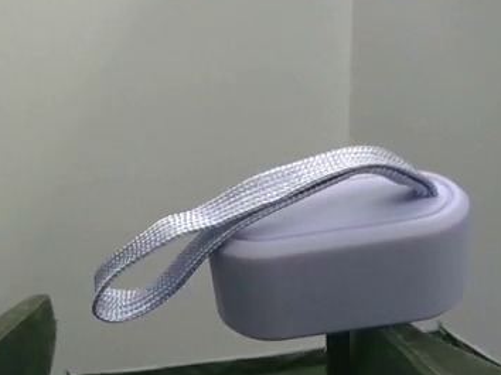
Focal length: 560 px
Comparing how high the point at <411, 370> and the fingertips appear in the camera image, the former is lower.
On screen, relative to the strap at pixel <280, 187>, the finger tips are lower.
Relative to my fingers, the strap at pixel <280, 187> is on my right.
